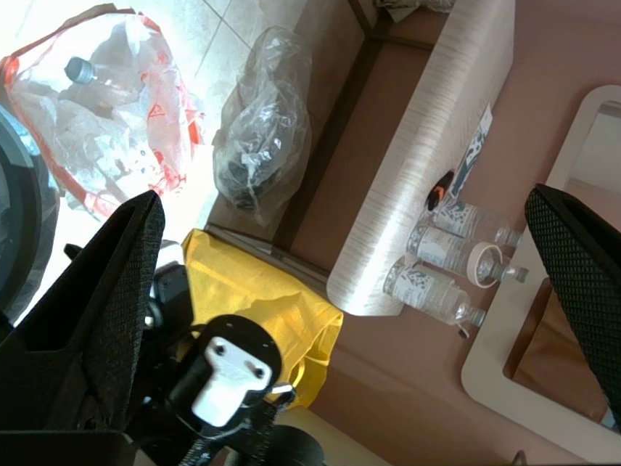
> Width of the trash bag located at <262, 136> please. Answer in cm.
I'd put it at 18.4 cm.
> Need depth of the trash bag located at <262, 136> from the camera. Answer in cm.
Approximately 86.4 cm.
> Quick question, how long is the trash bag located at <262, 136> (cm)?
About 37.3 cm.
